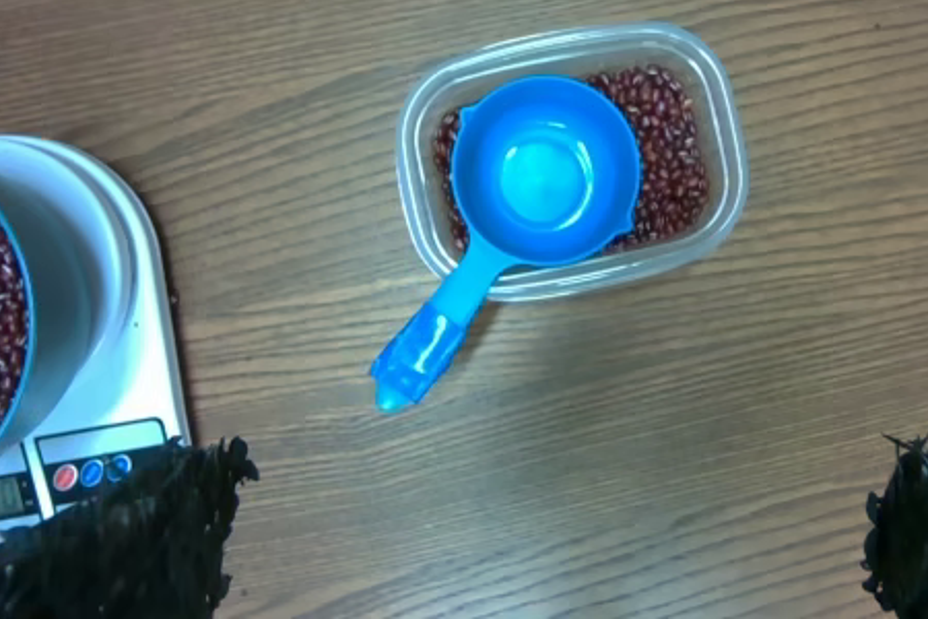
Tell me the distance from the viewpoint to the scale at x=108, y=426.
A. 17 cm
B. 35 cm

B.

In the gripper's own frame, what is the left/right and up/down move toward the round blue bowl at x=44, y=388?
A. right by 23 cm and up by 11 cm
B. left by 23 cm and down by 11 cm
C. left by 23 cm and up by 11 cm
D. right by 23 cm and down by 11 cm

B.

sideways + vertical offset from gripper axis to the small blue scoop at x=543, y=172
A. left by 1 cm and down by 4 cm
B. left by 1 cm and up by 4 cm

A.

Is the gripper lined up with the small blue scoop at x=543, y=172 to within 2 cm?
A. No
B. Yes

A.

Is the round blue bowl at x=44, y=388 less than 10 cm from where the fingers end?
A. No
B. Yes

A.

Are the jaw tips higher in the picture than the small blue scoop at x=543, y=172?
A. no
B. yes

A.

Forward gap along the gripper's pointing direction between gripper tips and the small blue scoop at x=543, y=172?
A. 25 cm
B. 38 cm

A.

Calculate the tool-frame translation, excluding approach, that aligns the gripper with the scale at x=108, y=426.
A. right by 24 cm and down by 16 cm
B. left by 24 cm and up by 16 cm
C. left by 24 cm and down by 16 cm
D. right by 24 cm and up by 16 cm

C.

